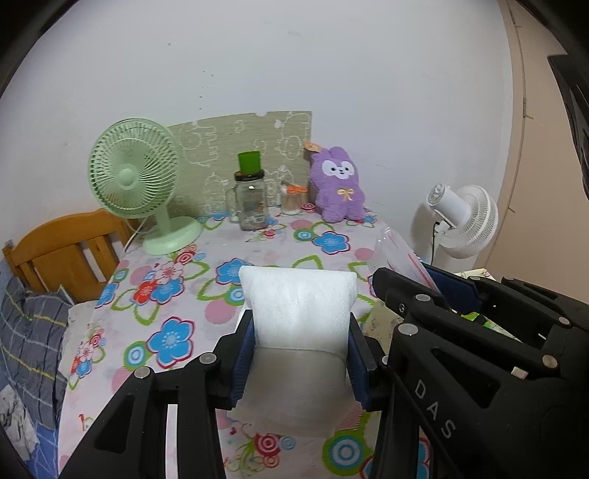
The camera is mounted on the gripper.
camera-to-desk near (257, 254) distance: 47.0 cm
the spot at (339, 231) depth estimate: 54.2 cm
the desk near (257, 254) → the spot at (161, 369) length: 29.5 cm
the spot at (163, 318) → the spot at (156, 172) length: 26.8 cm
depth to the spot at (163, 318): 32.5 cm
